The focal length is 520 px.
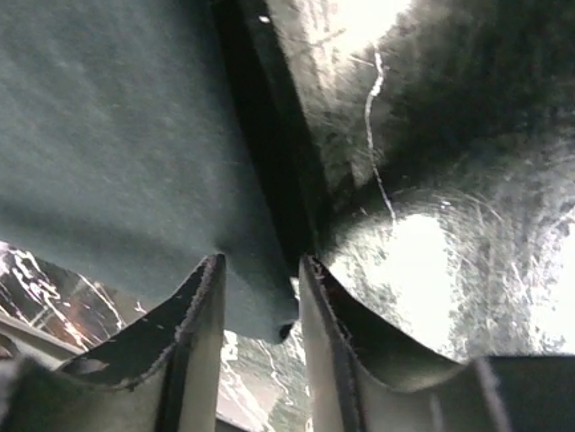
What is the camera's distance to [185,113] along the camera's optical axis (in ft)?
0.42

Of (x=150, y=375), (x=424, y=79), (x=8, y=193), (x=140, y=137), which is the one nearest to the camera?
(x=150, y=375)

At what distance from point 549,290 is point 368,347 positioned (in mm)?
65

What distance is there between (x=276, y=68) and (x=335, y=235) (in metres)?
0.05

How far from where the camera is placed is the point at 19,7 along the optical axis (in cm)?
13.0

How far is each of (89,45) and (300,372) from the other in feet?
0.51

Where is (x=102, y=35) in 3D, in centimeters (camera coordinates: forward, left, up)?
(12.3, 4.5, 4.4)

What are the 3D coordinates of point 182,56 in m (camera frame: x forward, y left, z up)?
(0.116, 0.024, 0.036)

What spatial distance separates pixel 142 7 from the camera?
11.1 cm

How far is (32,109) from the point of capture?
163 mm

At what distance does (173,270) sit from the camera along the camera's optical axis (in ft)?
0.62

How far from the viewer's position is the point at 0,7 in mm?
134

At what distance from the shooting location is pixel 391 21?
3.95 inches

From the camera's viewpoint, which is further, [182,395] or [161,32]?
[161,32]

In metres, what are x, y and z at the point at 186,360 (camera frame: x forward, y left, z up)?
(0.078, 0.015, -0.022)

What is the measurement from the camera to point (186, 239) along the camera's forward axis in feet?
0.56

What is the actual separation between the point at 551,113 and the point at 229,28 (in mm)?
71

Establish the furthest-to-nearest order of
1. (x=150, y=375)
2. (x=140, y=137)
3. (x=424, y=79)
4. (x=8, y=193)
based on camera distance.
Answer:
(x=8, y=193)
(x=140, y=137)
(x=424, y=79)
(x=150, y=375)

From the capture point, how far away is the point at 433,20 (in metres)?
0.10

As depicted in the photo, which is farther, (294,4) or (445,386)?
(294,4)

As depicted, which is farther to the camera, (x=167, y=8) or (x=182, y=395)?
(x=167, y=8)

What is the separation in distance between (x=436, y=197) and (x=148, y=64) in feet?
0.25
